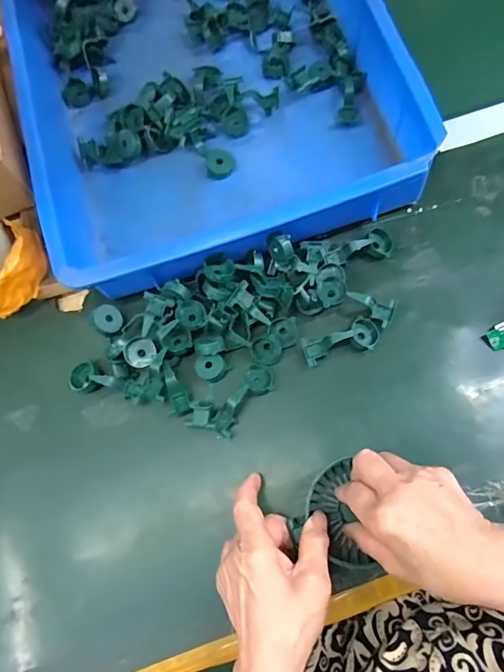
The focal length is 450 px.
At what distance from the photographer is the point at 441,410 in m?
0.397

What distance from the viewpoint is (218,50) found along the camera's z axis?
567mm

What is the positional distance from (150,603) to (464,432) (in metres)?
0.324

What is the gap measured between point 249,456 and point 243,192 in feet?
0.904

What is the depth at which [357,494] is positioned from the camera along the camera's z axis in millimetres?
327

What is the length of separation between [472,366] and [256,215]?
0.259 meters

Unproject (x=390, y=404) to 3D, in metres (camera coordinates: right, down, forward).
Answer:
(0.132, 0.065, 0.406)

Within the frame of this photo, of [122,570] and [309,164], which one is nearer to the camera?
[122,570]

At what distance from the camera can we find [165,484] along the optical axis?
419 millimetres

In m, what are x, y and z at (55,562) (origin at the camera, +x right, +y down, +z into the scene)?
(-0.179, 0.210, 0.413)

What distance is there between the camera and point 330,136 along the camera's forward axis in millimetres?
506

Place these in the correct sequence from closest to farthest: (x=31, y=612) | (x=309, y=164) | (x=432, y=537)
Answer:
1. (x=432, y=537)
2. (x=31, y=612)
3. (x=309, y=164)

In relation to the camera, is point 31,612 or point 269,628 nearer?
point 269,628

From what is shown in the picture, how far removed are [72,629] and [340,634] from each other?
0.257 meters

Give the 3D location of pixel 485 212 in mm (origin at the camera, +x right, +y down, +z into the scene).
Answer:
(240, -125, 450)

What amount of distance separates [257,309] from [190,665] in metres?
0.314

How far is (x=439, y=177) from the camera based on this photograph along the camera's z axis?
0.469 metres

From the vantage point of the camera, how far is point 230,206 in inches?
19.17

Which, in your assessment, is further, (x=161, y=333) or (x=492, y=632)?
(x=161, y=333)

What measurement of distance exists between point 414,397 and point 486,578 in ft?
0.559

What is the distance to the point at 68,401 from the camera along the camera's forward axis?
458 mm

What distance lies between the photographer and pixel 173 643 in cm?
37.3

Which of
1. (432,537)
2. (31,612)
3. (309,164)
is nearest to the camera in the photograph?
(432,537)
